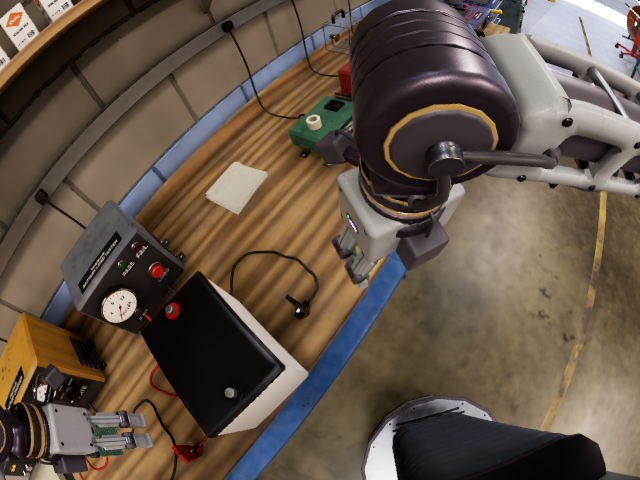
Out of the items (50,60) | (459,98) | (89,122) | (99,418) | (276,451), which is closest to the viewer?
(459,98)

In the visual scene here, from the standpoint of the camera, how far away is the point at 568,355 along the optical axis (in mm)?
1088

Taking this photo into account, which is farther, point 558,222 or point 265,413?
point 558,222

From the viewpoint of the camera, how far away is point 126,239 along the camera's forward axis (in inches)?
21.39

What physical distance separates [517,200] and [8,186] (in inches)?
90.94

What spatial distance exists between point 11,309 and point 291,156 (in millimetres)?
982

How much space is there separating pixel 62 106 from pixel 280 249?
26.29 inches

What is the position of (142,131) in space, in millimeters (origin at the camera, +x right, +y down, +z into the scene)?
(-500, -306, 696)

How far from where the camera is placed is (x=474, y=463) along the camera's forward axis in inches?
12.98

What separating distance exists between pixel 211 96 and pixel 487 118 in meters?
0.938

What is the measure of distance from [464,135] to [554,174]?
0.076 metres

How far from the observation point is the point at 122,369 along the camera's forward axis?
0.628 m

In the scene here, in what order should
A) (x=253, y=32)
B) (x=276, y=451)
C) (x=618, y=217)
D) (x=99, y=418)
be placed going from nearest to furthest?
(x=99, y=418) < (x=253, y=32) < (x=276, y=451) < (x=618, y=217)

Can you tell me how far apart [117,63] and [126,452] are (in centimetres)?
99.3

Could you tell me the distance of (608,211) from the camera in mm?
1373

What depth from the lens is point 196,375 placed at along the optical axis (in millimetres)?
414

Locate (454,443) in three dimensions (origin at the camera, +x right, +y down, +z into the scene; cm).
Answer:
(28.6, 43.2, 48.2)

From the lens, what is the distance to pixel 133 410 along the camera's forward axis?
1.838 ft

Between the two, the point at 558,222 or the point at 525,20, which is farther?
the point at 525,20

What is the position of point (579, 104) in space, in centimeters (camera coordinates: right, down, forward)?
(10.8, -5.7, 8.1)

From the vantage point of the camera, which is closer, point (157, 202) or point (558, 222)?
point (157, 202)

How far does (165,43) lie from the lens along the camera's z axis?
609 millimetres

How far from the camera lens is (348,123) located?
30.75 inches
